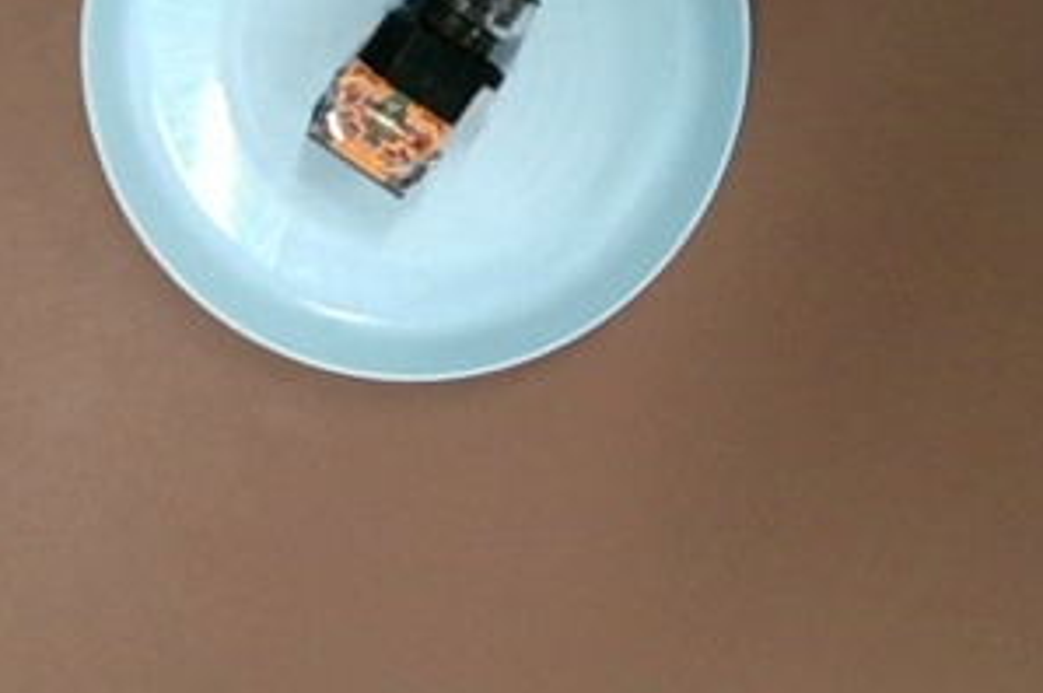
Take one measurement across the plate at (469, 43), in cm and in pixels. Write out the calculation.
Physical size ≈ 18.6 cm
Endpoints: (82, 43), (747, 43)
Size in pixels = 747 - 82 = 665 px
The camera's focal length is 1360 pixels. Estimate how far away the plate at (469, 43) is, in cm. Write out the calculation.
Distance from the camera = focal length * physical size / size in pixels = 1360 * 18.6 / 665 = 38.0 cm
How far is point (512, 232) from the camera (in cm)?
40.1
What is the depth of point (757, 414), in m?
0.417
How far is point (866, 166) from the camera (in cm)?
39.8
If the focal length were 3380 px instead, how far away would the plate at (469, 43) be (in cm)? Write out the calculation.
Distance from the camera = focal length * physical size / size in pixels = 3380 * 18.6 / 665 = 94.5 cm
